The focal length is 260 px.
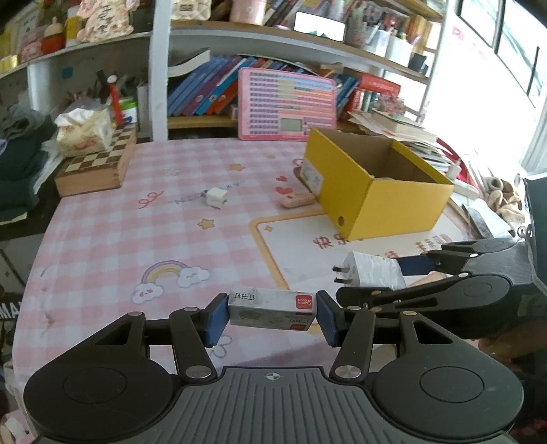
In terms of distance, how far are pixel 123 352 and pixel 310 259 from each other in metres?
0.316

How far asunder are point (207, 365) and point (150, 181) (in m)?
0.473

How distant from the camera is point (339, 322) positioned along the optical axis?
103 mm

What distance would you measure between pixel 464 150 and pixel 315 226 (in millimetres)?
1484

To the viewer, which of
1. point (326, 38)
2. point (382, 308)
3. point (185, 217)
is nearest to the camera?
point (382, 308)

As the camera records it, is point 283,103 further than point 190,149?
Yes

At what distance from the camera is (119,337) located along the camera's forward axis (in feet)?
0.250

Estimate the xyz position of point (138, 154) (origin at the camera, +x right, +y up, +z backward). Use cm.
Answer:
(-32.8, 19.8, -53.5)

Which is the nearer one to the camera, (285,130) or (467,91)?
(285,130)

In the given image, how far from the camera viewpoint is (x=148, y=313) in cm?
25.6

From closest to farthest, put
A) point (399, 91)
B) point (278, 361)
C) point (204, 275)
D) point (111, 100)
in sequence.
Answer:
point (278, 361)
point (204, 275)
point (111, 100)
point (399, 91)

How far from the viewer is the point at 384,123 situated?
732mm

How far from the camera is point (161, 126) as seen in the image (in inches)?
23.01

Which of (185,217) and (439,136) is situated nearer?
(185,217)

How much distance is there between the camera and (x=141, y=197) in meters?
0.412

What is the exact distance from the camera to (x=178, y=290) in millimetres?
288

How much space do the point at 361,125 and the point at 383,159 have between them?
0.785ft

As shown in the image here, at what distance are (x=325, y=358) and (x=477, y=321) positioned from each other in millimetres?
194

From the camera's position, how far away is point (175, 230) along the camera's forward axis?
0.365 meters

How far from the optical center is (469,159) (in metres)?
1.215

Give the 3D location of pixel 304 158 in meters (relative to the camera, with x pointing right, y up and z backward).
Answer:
(0.065, 0.162, -0.516)

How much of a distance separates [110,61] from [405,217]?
3.235 ft

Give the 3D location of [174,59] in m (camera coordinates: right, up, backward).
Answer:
(-0.338, 0.600, -0.664)
